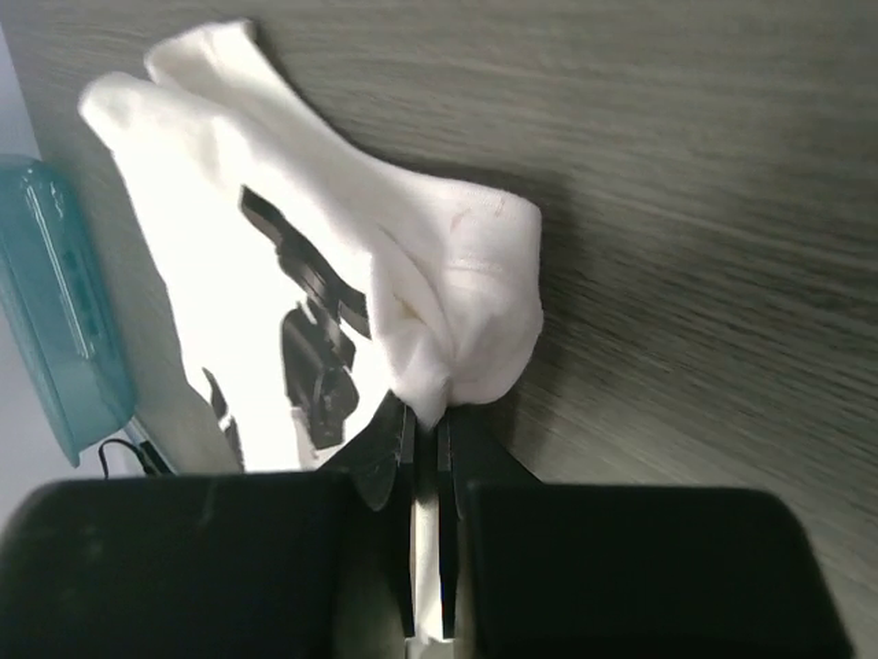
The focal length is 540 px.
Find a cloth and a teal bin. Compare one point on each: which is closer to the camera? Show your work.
Cloth: pixel (281, 232), depth ≈ 18.6 cm
Teal bin: pixel (52, 294), depth ≈ 54.9 cm
Comparison: 18.6 < 54.9
Answer: cloth
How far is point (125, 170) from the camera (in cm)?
23.8
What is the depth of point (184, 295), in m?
0.283
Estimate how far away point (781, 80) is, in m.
0.098
